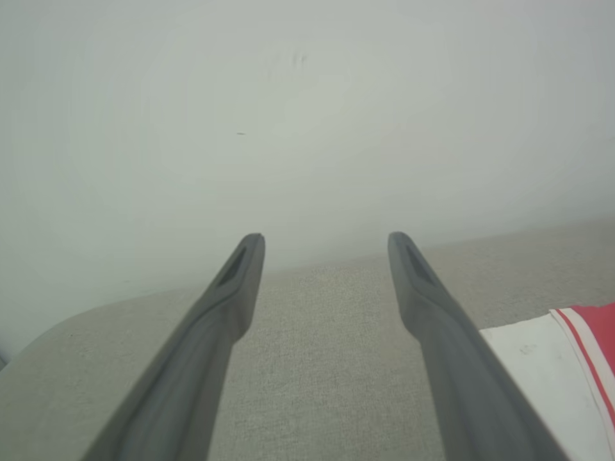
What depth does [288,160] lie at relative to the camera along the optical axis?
0.505 metres

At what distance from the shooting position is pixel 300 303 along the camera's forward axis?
13.67 inches

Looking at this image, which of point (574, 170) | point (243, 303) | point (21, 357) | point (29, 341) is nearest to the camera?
point (243, 303)

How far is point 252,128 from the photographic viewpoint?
48.5cm

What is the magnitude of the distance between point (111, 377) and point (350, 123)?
1.403 ft

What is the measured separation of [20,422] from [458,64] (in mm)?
650

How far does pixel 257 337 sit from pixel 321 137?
31.6cm

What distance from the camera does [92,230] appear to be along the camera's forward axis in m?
0.555

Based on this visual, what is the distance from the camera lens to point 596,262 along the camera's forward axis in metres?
0.310

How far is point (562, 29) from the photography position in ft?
1.377

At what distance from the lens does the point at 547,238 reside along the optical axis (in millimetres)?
376

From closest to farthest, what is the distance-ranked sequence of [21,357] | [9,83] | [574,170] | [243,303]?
[243,303]
[21,357]
[9,83]
[574,170]

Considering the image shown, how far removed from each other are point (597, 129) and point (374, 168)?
0.401 m

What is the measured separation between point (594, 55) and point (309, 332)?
0.605 m

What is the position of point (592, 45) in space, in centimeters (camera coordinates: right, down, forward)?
(44.8, -29.4, 42.7)

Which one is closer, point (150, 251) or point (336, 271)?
point (336, 271)

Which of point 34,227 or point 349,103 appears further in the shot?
point 34,227

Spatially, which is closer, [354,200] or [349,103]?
[349,103]

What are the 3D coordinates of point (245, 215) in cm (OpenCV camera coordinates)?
(-10.5, -2.6, 54.4)

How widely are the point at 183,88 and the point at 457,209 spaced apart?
486 mm

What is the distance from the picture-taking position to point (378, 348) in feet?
0.872

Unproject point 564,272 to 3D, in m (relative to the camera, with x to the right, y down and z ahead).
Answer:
(0.273, 0.045, 0.306)

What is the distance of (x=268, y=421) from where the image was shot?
229 millimetres
